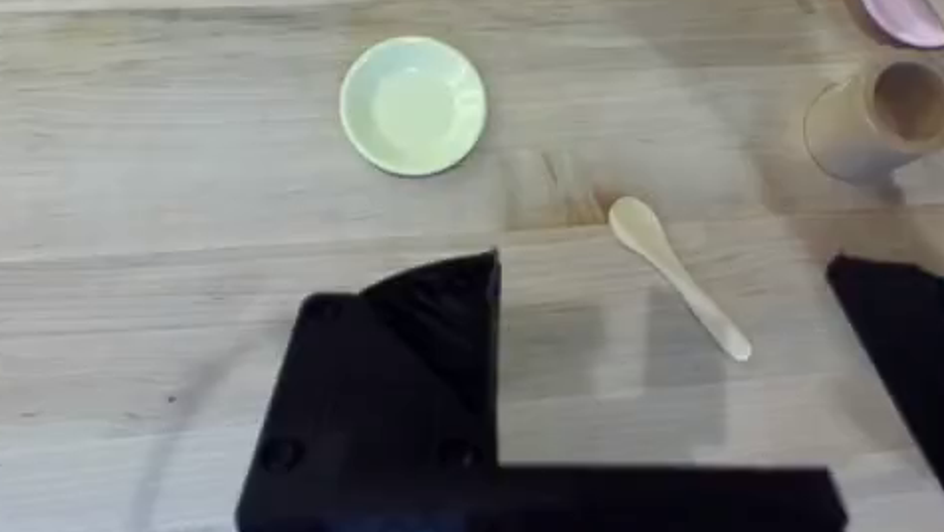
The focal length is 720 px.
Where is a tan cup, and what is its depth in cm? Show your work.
Location: (883, 122)
Endpoints: (856, 72), (907, 162)
Apparent size = sqrt((907 - 856)^2 + (162 - 72)^2) = 103 px
True size: about 5.4 cm
Depth = focal length * true size / apparent size = 720 * 5.4 / 103 = 37.7 cm
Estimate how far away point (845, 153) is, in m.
0.403
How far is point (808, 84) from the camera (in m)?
0.437
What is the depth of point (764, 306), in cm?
40.8
